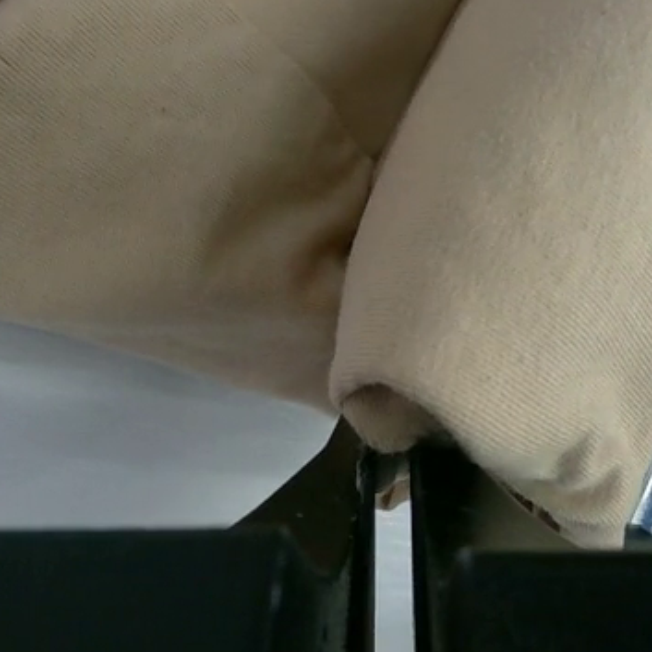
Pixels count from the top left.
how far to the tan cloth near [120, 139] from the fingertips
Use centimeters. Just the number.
7.3
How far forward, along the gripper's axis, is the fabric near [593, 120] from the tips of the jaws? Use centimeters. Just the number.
2.2
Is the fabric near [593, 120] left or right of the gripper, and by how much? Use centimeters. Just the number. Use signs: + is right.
+3.4
